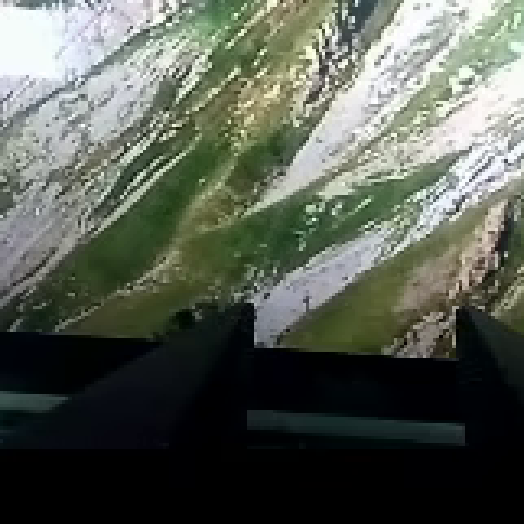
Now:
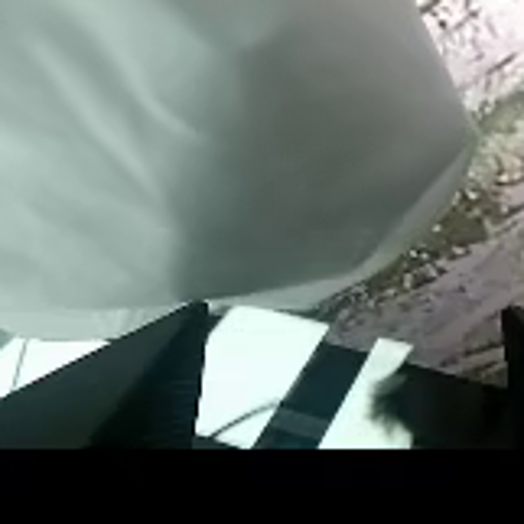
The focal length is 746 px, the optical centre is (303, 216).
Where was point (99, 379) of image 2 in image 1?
on the gripper
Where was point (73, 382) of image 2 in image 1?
on the gripper
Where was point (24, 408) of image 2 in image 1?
on the gripper
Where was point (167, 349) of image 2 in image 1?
on the gripper
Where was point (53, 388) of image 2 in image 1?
on the gripper
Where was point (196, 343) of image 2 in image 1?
on the gripper
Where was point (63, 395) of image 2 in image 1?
on the gripper
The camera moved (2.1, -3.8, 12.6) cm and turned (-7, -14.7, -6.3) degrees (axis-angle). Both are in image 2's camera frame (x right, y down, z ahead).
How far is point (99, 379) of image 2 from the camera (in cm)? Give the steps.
In image 1: it moves with the camera, so can't triangulate
Estimated depth ≈ 12.2 cm
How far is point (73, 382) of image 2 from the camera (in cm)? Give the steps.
In image 1: it moves with the camera, so can't triangulate
Estimated depth ≈ 12.0 cm
